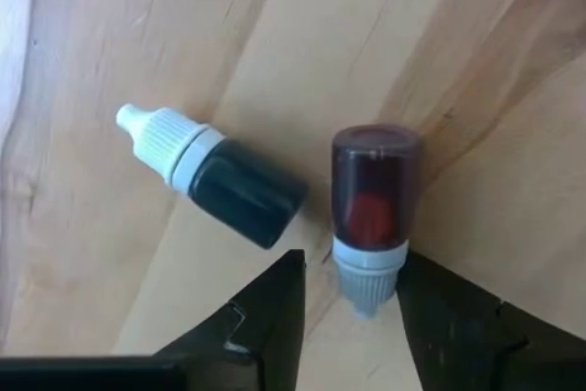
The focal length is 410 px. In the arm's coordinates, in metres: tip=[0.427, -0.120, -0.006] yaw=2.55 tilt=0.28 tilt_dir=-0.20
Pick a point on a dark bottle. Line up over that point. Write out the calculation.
Dark bottle: at (238, 186)
Going straight down, the gripper lands at: (361, 272)
Gap right in the picture ~ -0.028 m
Gap up in the picture ~ 0.026 m
Picture right, in the arm's axes = (cos(yaw), sin(yaw)) = (cos(2.55), sin(2.55)) = (-0.830, 0.558)
Picture up, in the arm's axes = (-sin(yaw), cos(yaw)) = (-0.558, -0.830)
Move = gap right * picture right + gap up * picture up = -0.028 * (-0.830, 0.558) + 0.026 * (-0.558, -0.830) = (0.009, -0.037) m
New position = tip + move = (0.427, -0.120) + (0.009, -0.037) = (0.436, -0.157) m
Length of the move = sqrt(0.009**2 + (-0.037)**2) = 0.038 m
Lined up to begin with (within 0.02 m)? 0.038 >= 0.02, so no
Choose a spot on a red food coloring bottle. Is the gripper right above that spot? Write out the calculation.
Red food coloring bottle: at (376, 148)
Going straight down, the gripper lands at: (361, 272)
Gap right in the picture ~ 0.003 m
Gap up in the picture ~ 0.037 m
Picture right, in the arm's axes = (cos(yaw), sin(yaw)) = (cos(2.55), sin(2.55)) = (-0.830, 0.558)
Picture up, in the arm's axes = (-sin(yaw), cos(yaw)) = (-0.558, -0.830)
Move = gap right * picture right + gap up * picture up = 0.003 * (-0.830, 0.558) + 0.037 * (-0.558, -0.830) = (-0.023, -0.029) m
New position = tip + move = (0.427, -0.120) + (-0.023, -0.029) = (0.404, -0.149) m
Length of the move = sqrt((-0.023)**2 + (-0.029)**2) = 0.037 m
Lined up (within 0.02 m)? 0.037 >= 0.02, so no
